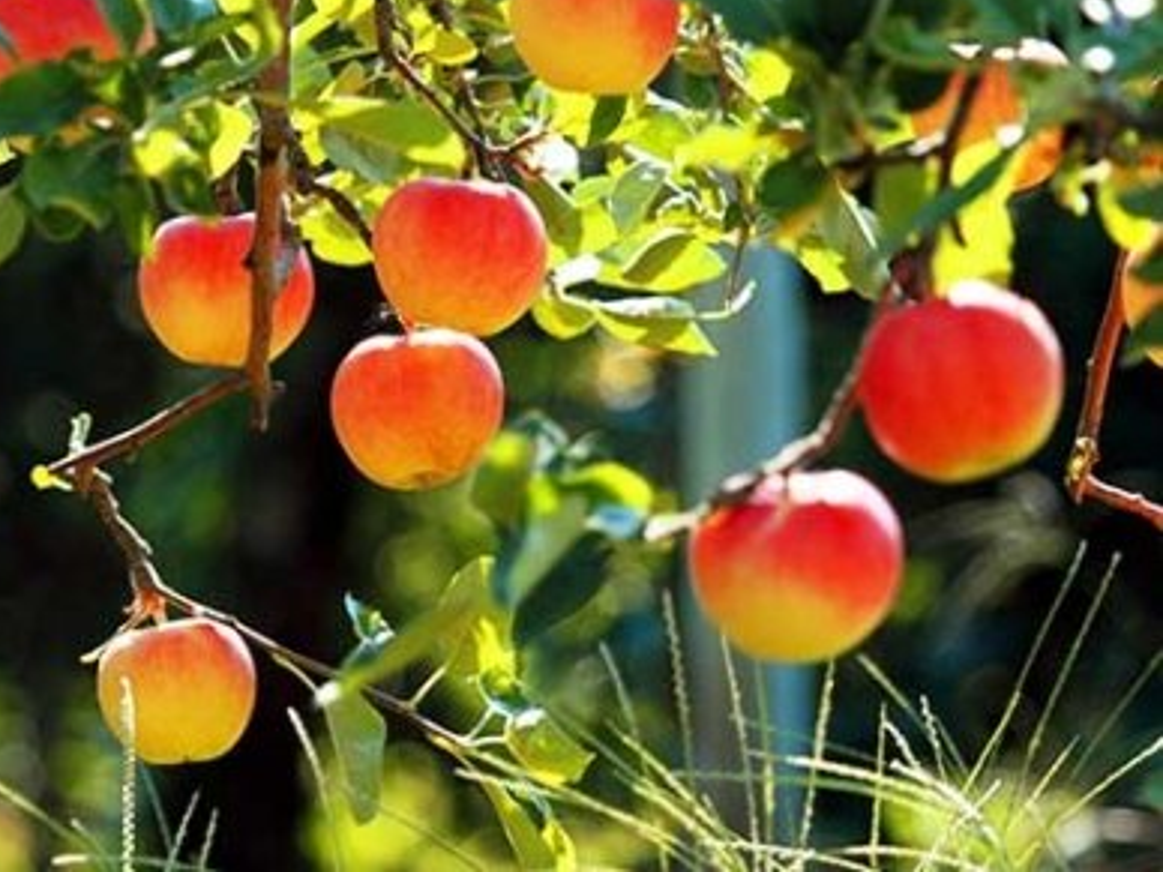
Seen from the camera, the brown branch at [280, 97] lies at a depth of 6.8 ft.
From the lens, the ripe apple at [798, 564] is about 5.9 ft away.
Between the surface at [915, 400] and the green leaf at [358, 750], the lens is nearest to the surface at [915, 400].
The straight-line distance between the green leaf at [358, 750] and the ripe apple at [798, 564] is 2.0 ft.
